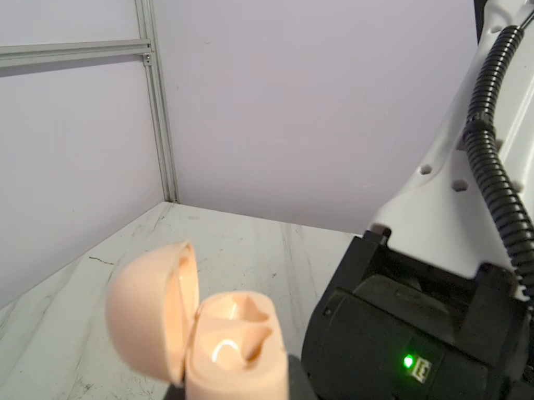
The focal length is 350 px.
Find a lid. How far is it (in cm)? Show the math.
Position in the image: (154, 290)
Endpoints: (107, 298), (194, 315)
Size in pixels = √((194 - 107)² + (315 - 298)²) = 89 px
Physical size ≈ 1.9 cm
Distance = focal length · physical size / size in pixels = 350 · 1.9 / 89 = 7.5 cm
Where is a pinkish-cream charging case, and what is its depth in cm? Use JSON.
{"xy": [213, 348], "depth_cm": 7.1}
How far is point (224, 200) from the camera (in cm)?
98.0
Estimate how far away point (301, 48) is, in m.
0.754
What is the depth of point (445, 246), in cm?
14.7
